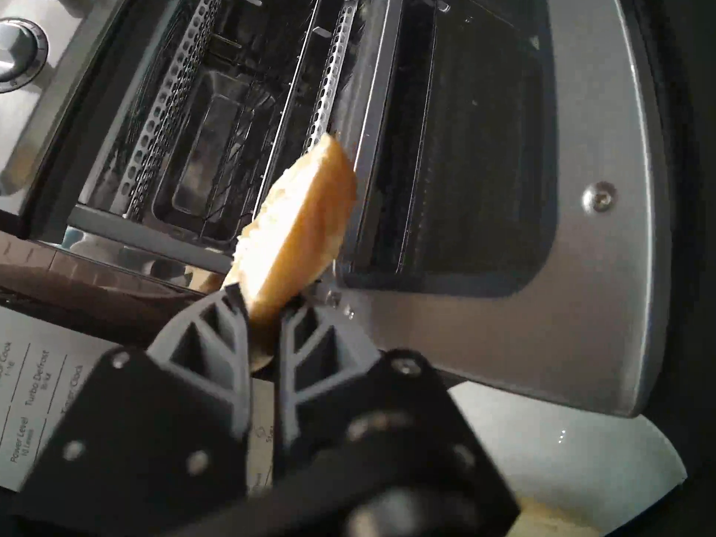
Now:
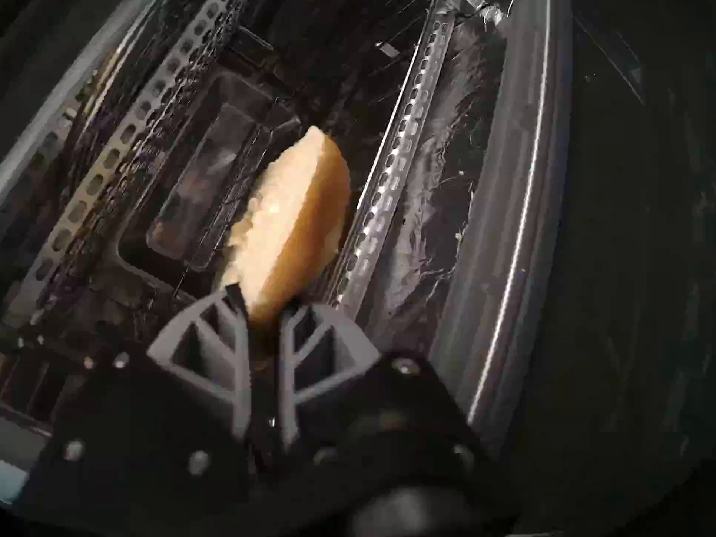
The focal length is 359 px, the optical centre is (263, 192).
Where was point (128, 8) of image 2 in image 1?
[153, 45]
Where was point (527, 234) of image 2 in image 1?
[370, 118]
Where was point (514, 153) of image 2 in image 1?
[365, 80]
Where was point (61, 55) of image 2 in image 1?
[129, 71]
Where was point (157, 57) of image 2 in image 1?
[165, 66]
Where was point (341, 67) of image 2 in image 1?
[293, 51]
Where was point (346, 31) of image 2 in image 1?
[289, 24]
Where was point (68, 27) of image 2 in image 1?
[129, 59]
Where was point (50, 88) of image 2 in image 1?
[128, 86]
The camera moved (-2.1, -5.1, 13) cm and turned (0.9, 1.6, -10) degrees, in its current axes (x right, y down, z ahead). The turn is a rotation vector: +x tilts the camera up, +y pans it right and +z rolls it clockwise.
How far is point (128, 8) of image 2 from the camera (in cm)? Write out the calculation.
Same point in image 1: (153, 45)
Lens distortion: too large to triangulate
Estimated depth ≈ 10.8 cm
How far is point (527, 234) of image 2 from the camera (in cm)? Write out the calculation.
Same point in image 1: (370, 118)
Lens distortion: too large to triangulate
Estimated depth ≈ 12.4 cm
